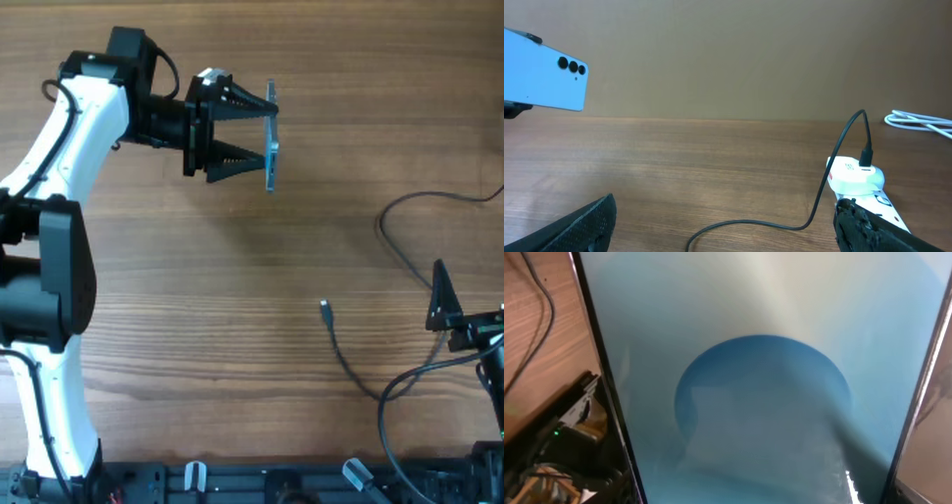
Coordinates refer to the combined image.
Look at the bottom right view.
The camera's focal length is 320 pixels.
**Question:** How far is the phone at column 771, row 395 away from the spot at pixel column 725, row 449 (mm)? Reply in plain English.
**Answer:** Measured point to point, the phone at column 771, row 395 and the spot at pixel column 725, row 449 are 19 mm apart.

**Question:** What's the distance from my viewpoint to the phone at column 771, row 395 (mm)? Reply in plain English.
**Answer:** The camera is separated from the phone at column 771, row 395 by 71 mm.

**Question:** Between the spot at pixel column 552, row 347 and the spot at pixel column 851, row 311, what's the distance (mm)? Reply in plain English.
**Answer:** A straight line from the spot at pixel column 552, row 347 to the spot at pixel column 851, row 311 would be 450 mm long.

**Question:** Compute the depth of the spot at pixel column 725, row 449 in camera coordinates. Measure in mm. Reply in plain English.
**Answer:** The camera sees the spot at pixel column 725, row 449 at a depth of 79 mm.

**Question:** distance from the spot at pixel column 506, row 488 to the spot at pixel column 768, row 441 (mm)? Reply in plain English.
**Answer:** A string stretched from the spot at pixel column 506, row 488 to the spot at pixel column 768, row 441 would measure 499 mm.

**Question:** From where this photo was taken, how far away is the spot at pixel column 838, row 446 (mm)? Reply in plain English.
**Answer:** The distance between the lens and the spot at pixel column 838, row 446 is 75 mm.

